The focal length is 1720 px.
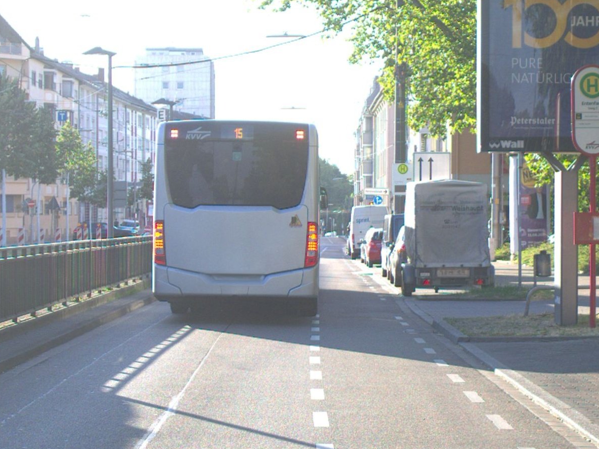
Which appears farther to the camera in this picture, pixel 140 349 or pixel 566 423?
pixel 140 349

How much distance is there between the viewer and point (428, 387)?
649 inches

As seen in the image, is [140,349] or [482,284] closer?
[140,349]

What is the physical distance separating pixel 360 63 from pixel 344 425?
59487 mm

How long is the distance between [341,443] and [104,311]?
48.8 feet

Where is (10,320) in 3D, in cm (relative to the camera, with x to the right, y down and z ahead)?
(-332, 110, 1976)

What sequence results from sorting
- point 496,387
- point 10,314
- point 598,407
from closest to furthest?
1. point 598,407
2. point 496,387
3. point 10,314

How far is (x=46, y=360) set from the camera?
18638 mm

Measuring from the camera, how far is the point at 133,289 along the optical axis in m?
31.8

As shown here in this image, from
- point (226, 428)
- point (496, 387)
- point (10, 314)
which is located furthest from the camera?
point (10, 314)

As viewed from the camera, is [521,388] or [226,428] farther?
[521,388]

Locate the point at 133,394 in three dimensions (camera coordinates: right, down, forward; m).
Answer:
(-1.48, 1.50, 15.31)

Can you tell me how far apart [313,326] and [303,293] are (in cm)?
79

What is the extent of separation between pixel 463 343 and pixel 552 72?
14.1ft

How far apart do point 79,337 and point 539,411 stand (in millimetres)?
8402

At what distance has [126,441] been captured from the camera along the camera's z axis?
39.4ft

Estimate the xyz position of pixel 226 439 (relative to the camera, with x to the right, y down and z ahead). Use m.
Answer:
(-0.52, 1.52, 12.29)

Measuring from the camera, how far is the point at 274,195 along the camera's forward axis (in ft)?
83.6

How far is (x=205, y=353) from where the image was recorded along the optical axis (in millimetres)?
20042

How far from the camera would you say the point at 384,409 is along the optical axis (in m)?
14.5

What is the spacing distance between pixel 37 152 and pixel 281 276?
5484 cm

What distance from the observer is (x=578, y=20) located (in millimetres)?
24759

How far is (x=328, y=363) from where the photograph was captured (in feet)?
63.4
